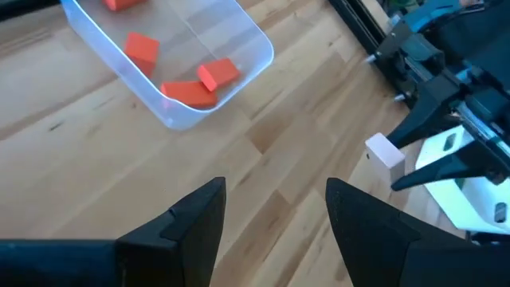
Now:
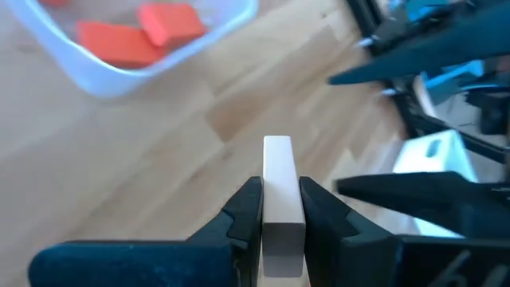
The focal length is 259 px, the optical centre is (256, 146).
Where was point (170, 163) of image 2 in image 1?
[225, 171]
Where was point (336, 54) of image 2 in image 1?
[345, 73]
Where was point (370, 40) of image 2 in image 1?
[375, 56]
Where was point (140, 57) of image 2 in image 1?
[200, 100]
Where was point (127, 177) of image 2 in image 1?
[199, 182]
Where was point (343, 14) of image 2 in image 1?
[348, 38]
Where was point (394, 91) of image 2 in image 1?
[403, 96]
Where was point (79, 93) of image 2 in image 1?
[165, 129]
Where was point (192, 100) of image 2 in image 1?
[236, 124]
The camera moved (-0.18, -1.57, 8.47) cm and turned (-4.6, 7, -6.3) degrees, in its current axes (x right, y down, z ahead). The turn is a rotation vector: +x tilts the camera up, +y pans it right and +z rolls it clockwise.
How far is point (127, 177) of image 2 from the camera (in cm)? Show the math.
Match in image 1: (199, 182)
Lens distortion: small
Without the rotation = (199, 182) rotated by (4.6, -7, 6.3) degrees = (163, 154)
Shift in x = 163 − 127 = 36 px
Pixels from centre = 163 − 256 = -93 px
Depth = (focal length × move right − pixels from centre × move ahead) ÷ shift = (259 × (-0.18) − (-93) × 8.47) ÷ 36 = (-46.62 − (-787.71)) ÷ 36 = 741.09 ÷ 36 = 20.6 cm
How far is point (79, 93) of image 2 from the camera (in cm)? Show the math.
Match in image 1: (165, 129)
Lens distortion: small
Without the rotation = (165, 129) rotated by (4.6, -7, 6.3) degrees = (130, 94)
Shift in x = 130 − 79 = 51 px
Pixels from centre = 130 − 256 = -126 px
Depth = (focal length × move right − pixels from centre × move ahead) ÷ shift = (259 × (-0.18) − (-126) × 8.47) ÷ 51 = (-46.62 − (-1067.22)) ÷ 51 = 1020.6 ÷ 51 = 20.0 cm
